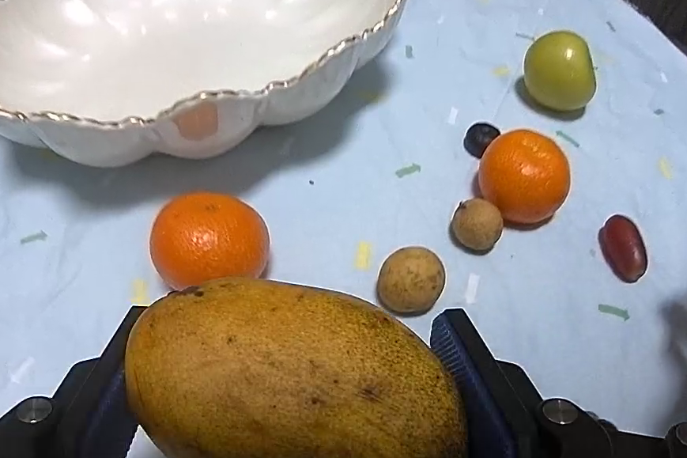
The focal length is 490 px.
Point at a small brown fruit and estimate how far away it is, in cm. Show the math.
Pixel: (475, 225)
Endpoints: (465, 248), (488, 202)
Apparent size = √((488 − 465)² + (248 − 202)²) = 51 px
Physical size ≈ 2.2 cm
Depth = focal length × physical size ÷ apparent size = 490 × 2.2 ÷ 51 = 21.1 cm
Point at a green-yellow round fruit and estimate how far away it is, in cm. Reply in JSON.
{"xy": [559, 71], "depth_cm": 23.9}
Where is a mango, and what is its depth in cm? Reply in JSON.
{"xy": [269, 389], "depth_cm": 8.1}
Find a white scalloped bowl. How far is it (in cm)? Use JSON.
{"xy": [176, 35], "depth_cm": 32.8}
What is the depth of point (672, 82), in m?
0.276
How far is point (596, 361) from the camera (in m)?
0.161
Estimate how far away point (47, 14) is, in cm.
31.1
